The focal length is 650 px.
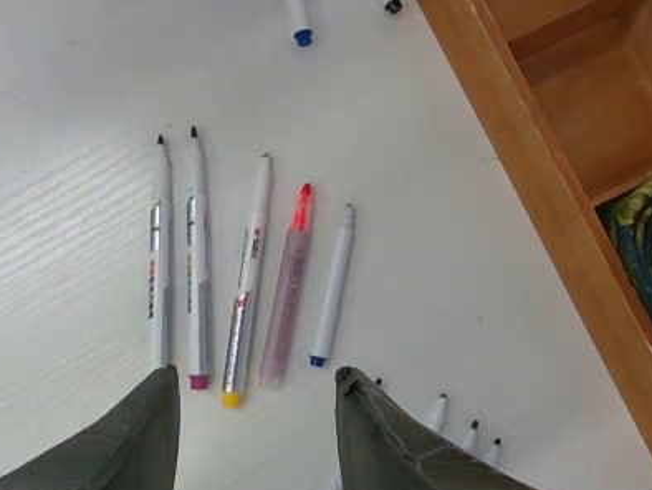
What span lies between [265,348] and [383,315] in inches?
2.45

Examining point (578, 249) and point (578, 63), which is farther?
point (578, 63)

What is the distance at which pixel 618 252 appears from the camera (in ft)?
0.969

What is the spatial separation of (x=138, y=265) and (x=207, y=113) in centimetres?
8.7

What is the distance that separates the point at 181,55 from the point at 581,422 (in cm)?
28.0

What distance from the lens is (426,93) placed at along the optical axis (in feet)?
1.153

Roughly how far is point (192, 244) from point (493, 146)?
0.163 meters

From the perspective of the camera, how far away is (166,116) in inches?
13.34

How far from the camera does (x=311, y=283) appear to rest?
0.330m

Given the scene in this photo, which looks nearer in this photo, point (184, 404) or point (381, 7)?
point (184, 404)

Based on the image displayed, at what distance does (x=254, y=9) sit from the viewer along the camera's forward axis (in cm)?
35.1

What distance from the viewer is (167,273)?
321 millimetres

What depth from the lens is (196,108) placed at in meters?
0.341

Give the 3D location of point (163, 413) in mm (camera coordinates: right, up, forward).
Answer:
(-31, -32, 119)

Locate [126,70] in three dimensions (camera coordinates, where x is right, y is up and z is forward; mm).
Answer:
(-106, 92, 341)

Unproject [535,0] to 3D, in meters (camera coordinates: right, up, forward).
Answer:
(0.108, 0.126, 0.359)

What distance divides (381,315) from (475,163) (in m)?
0.093

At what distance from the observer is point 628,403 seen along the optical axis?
13.06 inches

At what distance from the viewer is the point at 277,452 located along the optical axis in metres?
0.317

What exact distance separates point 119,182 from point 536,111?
0.669ft

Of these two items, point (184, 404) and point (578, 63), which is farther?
point (578, 63)
